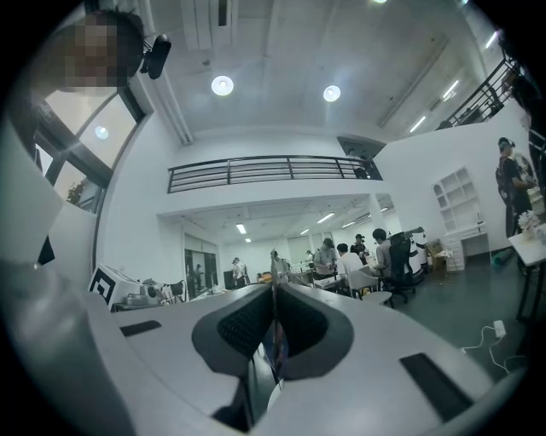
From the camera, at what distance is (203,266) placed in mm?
5163

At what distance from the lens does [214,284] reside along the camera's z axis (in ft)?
19.205

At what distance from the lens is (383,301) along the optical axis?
111.1 centimetres

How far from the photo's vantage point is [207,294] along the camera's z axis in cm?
471.2

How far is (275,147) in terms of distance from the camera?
12.013ft

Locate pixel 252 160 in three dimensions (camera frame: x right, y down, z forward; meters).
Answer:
(-0.582, -1.643, 3.294)

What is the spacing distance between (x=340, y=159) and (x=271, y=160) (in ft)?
7.465

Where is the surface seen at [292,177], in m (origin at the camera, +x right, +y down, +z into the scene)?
(0.455, -1.120, 3.214)

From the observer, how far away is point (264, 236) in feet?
22.665

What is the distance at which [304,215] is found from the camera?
4857 mm

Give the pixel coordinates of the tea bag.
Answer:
[278,348]

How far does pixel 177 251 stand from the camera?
10.229ft

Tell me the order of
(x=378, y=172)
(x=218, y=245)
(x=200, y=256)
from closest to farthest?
(x=378, y=172) < (x=200, y=256) < (x=218, y=245)

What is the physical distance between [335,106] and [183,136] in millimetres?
5320

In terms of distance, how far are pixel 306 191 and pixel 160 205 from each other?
3537 mm

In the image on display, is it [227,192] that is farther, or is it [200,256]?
[200,256]

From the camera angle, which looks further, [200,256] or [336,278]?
[200,256]

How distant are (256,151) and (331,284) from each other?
3966 mm
